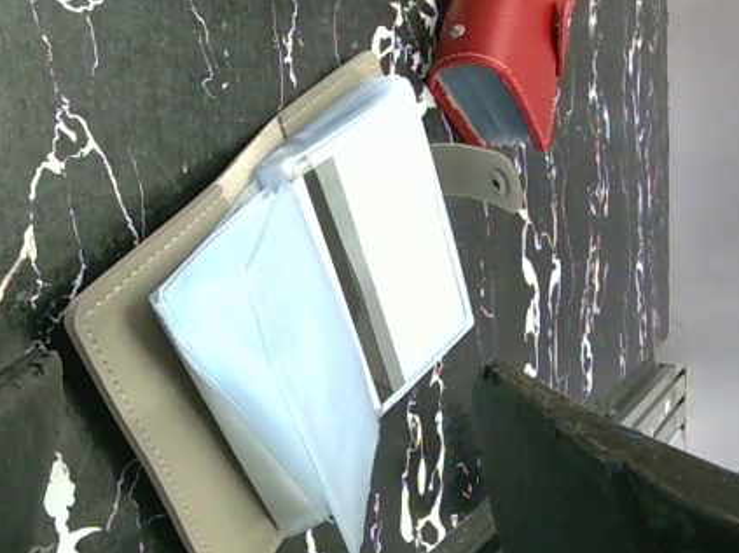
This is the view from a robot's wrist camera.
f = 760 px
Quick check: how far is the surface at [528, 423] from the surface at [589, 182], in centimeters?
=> 42.5 centimeters
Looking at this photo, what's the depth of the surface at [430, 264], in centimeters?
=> Close to 25.9 centimeters.
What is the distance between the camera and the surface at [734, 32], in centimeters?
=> 72.5 centimeters.
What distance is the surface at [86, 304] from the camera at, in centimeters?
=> Close to 16.4 centimeters.
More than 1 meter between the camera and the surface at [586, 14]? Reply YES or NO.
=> NO
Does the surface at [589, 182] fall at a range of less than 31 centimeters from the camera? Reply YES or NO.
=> NO
